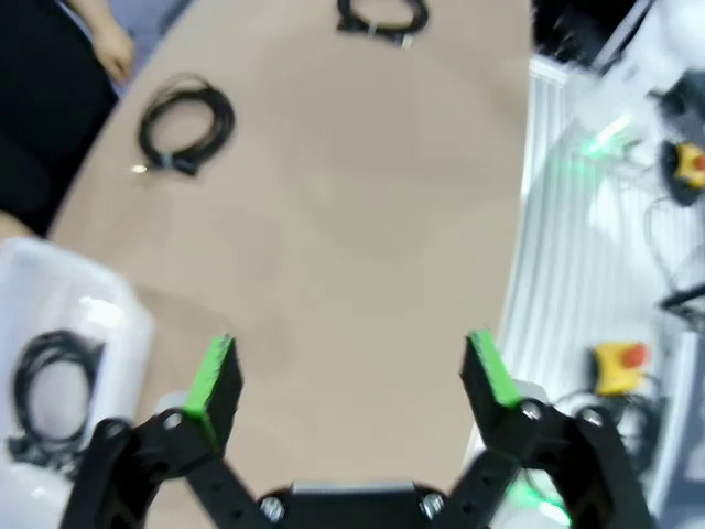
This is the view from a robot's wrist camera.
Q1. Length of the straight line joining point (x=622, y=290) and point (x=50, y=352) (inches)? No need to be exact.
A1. 35 in

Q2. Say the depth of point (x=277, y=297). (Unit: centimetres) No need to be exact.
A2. 44 cm

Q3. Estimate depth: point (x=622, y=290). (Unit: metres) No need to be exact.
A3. 0.61 m

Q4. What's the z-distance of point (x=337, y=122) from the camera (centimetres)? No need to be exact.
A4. 50 cm

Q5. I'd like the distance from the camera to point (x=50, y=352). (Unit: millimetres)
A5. 379 mm

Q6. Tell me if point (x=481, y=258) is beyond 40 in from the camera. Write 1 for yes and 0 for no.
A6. 0

